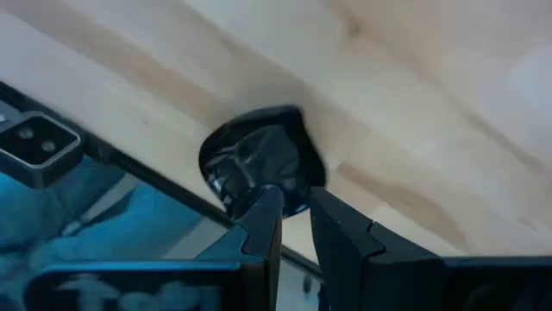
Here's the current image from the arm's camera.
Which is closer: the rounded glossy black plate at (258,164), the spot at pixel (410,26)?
The spot at pixel (410,26).
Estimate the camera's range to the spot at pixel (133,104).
215 millimetres.
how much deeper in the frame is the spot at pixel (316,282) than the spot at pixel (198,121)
63 millimetres.
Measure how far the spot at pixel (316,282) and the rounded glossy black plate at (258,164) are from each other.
158 millimetres.
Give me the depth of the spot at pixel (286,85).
181 millimetres.
